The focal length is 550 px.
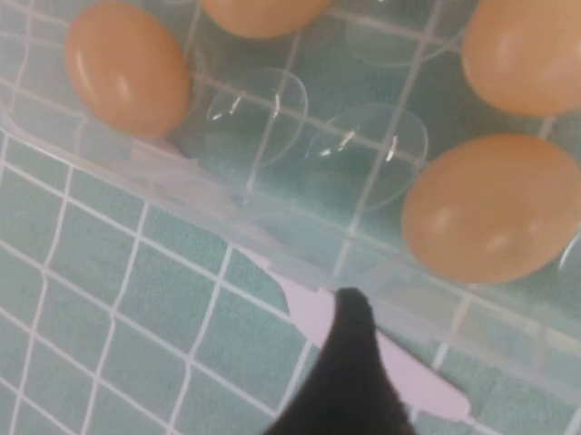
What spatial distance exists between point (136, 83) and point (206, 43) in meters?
0.055

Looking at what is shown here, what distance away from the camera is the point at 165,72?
0.190m

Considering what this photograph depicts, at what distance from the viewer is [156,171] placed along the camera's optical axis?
0.829ft

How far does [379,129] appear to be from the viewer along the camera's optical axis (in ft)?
0.665

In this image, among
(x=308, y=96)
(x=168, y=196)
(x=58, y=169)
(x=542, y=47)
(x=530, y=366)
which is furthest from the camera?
(x=58, y=169)

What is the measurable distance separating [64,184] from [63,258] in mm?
39

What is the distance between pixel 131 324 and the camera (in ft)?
0.892

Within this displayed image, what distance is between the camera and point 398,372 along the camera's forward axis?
0.691ft

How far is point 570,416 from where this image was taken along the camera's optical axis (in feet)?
0.611

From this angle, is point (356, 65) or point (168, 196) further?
point (168, 196)

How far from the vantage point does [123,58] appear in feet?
0.607

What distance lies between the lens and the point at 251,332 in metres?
0.240

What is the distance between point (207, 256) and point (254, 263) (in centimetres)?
2.4

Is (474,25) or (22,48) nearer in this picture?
(474,25)

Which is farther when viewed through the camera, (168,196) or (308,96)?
(168,196)

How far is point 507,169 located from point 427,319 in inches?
2.87

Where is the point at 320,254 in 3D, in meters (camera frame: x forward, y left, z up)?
(0.220, -0.015, -0.012)

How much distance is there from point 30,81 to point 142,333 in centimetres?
14.3

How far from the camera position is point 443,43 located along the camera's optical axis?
7.44 inches

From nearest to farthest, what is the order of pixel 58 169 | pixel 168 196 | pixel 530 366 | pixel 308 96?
pixel 530 366 < pixel 308 96 < pixel 168 196 < pixel 58 169

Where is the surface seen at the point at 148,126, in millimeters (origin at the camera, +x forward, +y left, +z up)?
(199, 49, 35)

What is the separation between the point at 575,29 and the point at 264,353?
16.6cm

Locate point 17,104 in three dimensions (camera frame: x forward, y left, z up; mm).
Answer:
(293, 140, 63)
